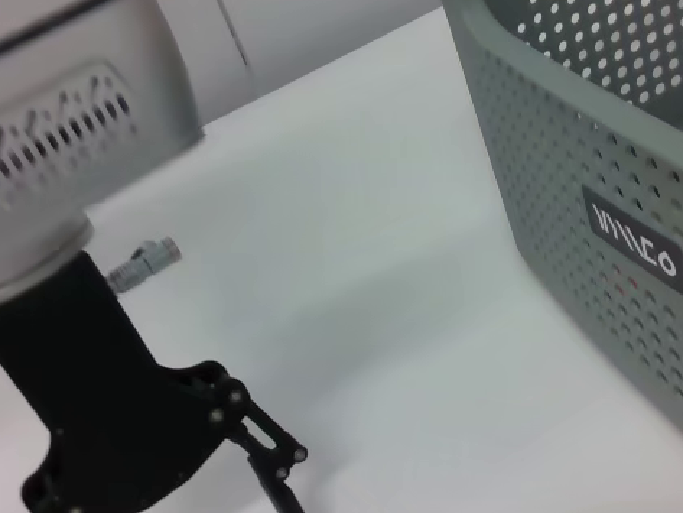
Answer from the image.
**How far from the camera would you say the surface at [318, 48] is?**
791 millimetres

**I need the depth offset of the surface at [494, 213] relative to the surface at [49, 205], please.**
262 millimetres

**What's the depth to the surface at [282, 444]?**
366 millimetres

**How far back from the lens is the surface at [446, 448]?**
389 millimetres

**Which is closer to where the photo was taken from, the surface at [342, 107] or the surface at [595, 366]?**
The surface at [595, 366]

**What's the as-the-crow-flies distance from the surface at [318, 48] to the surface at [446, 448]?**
490 millimetres

